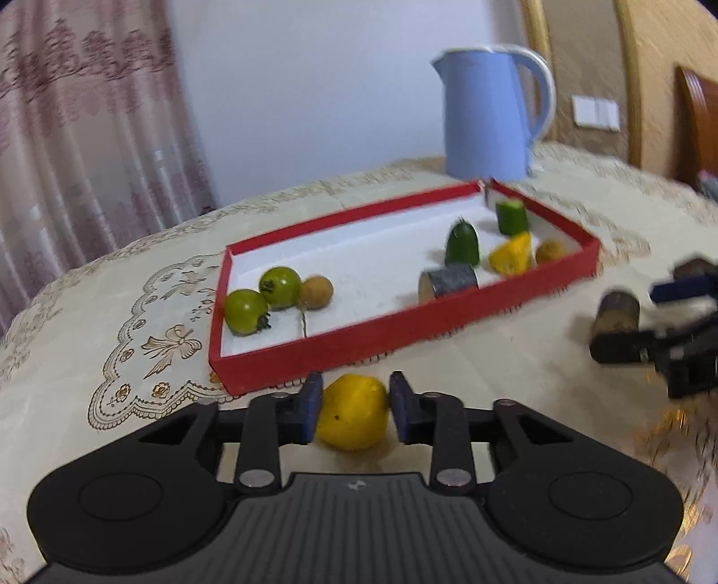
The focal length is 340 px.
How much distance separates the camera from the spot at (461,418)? about 84 mm
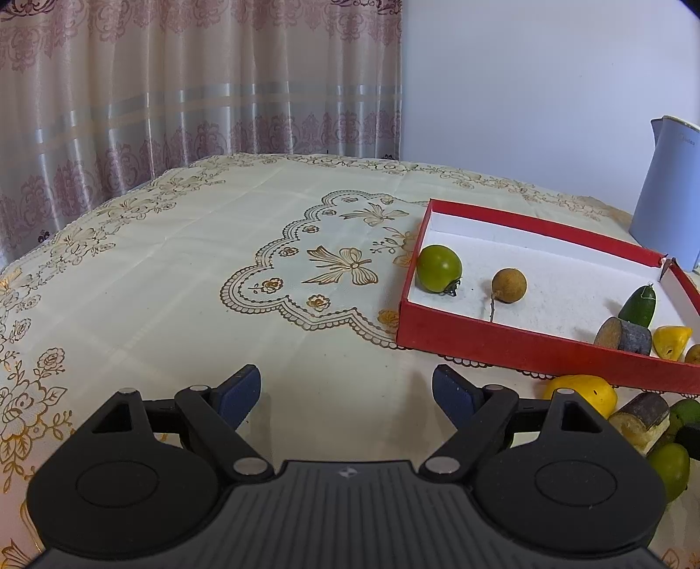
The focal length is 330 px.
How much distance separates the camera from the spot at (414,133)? about 1232 mm
